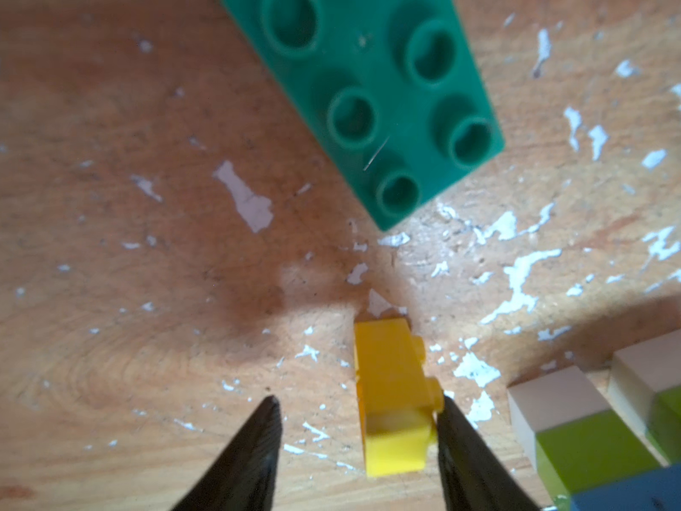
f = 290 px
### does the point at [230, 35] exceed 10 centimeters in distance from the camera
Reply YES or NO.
NO.

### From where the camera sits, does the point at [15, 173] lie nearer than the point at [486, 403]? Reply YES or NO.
YES.

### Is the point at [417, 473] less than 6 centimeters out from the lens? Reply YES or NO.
NO.

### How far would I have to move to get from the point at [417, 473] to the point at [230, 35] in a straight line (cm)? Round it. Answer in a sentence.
The point at [417, 473] and the point at [230, 35] are 20 centimeters apart.

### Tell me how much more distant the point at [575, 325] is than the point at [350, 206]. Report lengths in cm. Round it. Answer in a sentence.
Subtracting the depth of the point at [350, 206] from that of the point at [575, 325] gives 3 centimeters.

